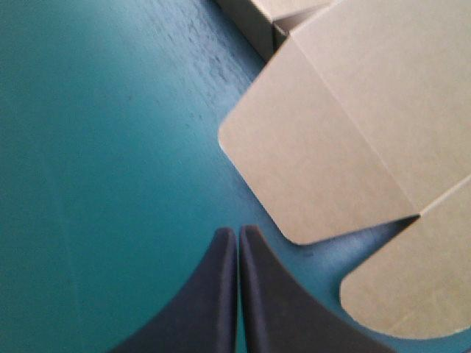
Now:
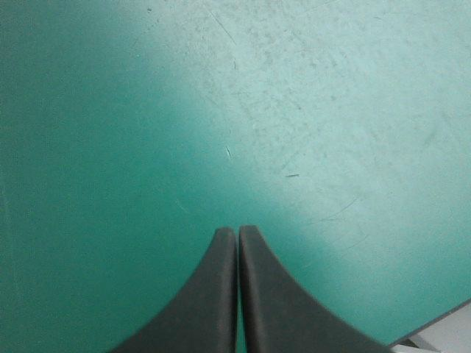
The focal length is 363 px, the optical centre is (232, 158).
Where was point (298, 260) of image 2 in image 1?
hidden
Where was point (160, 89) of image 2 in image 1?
[199, 187]
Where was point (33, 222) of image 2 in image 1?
[101, 301]
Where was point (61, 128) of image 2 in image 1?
[121, 221]
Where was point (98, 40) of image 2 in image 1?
[148, 149]
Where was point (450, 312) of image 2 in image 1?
out of view
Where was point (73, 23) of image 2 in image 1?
[128, 137]
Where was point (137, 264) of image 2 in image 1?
hidden
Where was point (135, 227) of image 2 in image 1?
hidden
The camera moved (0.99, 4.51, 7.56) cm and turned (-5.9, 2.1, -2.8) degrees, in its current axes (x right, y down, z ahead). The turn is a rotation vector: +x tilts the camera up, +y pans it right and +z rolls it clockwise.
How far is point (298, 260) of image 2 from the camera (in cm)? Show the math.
In image 1: hidden, so can't triangulate
Depth ≈ 25.8 cm
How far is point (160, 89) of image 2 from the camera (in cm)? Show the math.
In image 1: (199, 187)
Lens distortion: small
Corrected for the turn = (199, 187) rotated by (5.9, -2.1, 2.8) degrees = (185, 148)
Disparity in y = 148 - 89 = 59 px
Pixels from centre = 148 - 158 = -10 px
Depth = (focal length · move down - pixels from centre · move ahead) / disparity = (363 · 4.51 - (-10) · 7.56) / 59 = (1637.13 - (-75.6)) / 59 = 1712.73 / 59 = 29.0 cm
